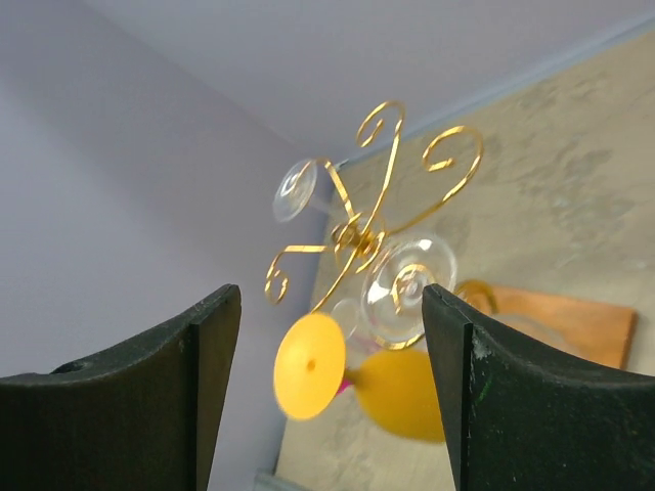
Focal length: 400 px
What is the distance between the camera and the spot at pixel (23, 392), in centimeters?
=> 4.6 centimeters
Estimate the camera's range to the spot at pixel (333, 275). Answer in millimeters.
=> 895 millimeters
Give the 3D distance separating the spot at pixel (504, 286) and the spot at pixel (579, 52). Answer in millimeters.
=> 398 millimeters
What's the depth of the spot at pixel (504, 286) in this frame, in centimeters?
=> 56.5 centimeters
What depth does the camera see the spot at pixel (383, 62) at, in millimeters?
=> 740 millimeters
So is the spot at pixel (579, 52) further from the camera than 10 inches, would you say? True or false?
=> True
